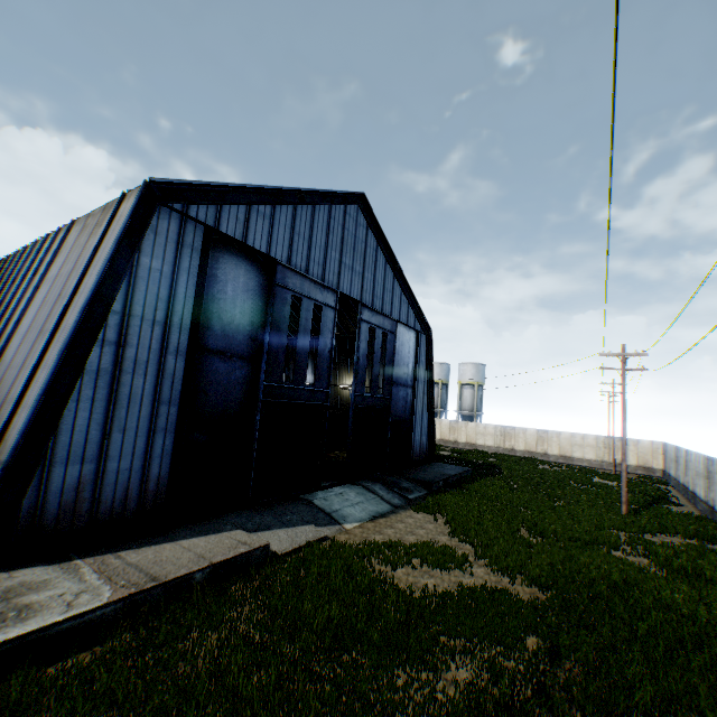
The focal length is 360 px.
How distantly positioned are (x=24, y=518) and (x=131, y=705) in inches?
239

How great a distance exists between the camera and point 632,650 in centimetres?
822

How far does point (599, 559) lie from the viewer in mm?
13430

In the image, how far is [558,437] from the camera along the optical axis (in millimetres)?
42875

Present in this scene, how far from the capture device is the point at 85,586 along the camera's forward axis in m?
8.09

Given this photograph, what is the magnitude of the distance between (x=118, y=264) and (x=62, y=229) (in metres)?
7.36

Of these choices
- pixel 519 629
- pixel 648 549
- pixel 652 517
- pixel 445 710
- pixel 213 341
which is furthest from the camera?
pixel 652 517

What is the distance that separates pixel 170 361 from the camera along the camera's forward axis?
12156mm

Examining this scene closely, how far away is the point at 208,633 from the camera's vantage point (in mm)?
7504

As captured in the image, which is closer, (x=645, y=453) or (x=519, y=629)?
(x=519, y=629)

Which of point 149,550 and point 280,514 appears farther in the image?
point 280,514

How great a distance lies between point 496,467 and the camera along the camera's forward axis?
3322cm

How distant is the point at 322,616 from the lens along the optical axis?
8117 mm

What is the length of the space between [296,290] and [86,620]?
13.0 m

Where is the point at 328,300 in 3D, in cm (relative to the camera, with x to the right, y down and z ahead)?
(-157, -305, 1897)

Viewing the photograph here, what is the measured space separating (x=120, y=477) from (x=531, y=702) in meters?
11.5

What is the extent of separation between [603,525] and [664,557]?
3760 millimetres

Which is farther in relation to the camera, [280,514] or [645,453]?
[645,453]

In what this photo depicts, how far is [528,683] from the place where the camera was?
23.1 feet

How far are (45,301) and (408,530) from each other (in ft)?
53.4

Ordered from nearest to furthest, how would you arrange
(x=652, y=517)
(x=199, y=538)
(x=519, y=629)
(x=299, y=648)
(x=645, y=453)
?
(x=299, y=648) < (x=519, y=629) < (x=199, y=538) < (x=652, y=517) < (x=645, y=453)

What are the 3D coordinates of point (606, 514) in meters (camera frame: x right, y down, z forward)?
(13.63, 8.58, 19.69)

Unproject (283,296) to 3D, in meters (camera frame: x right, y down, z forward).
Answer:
(-3.38, -2.82, 16.28)
